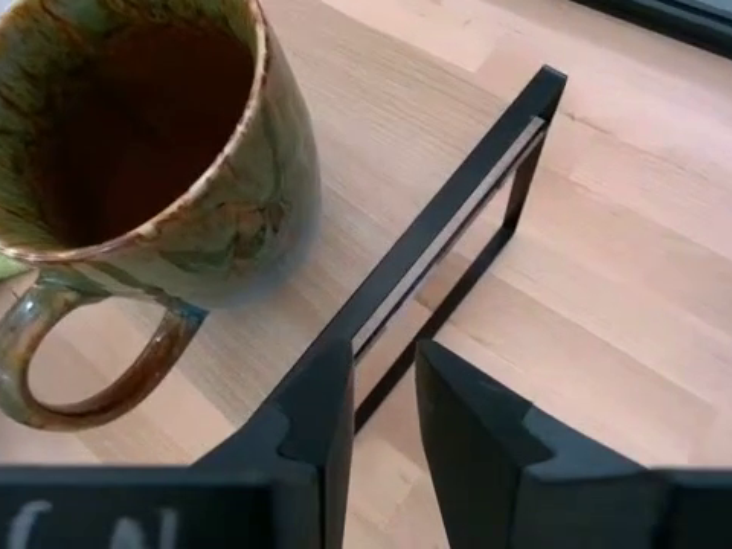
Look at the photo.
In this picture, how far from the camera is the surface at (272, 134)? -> Maybe 13.5 cm.
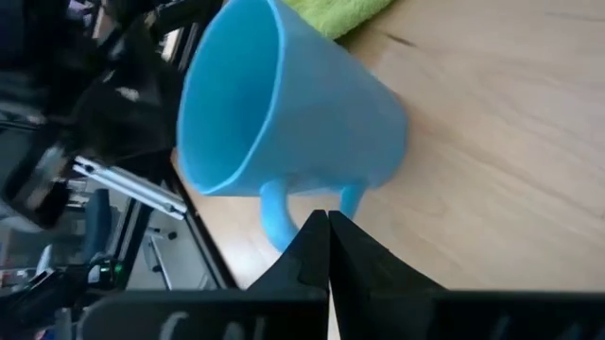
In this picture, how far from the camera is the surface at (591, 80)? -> Maybe 11.8 cm.
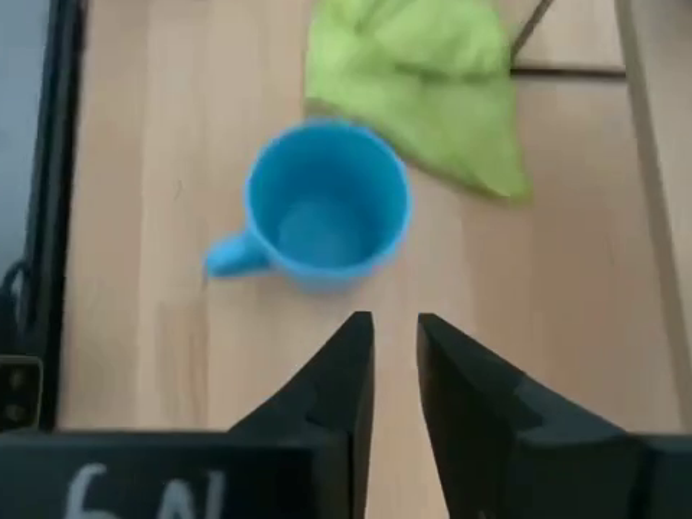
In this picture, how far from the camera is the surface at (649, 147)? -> Maybe 22.0 cm.
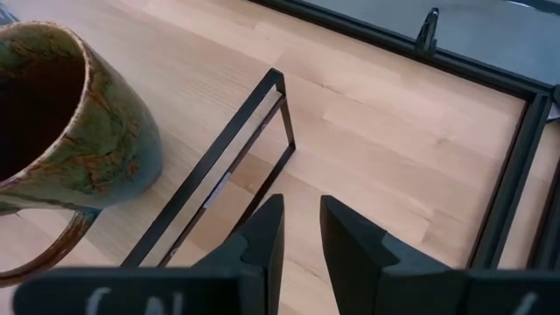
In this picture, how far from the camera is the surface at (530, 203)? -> Maybe 34.1 cm.
